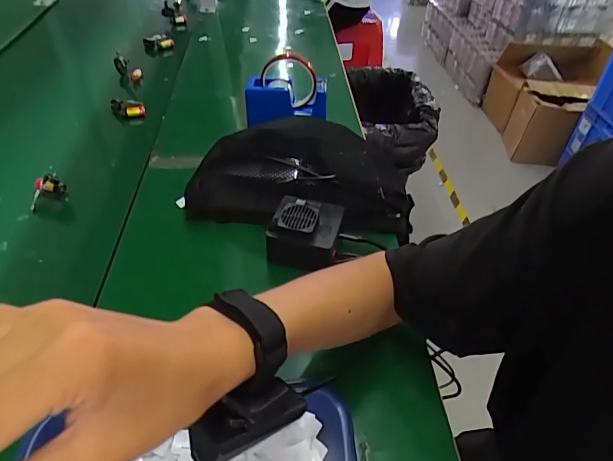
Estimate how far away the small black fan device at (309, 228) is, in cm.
49.4
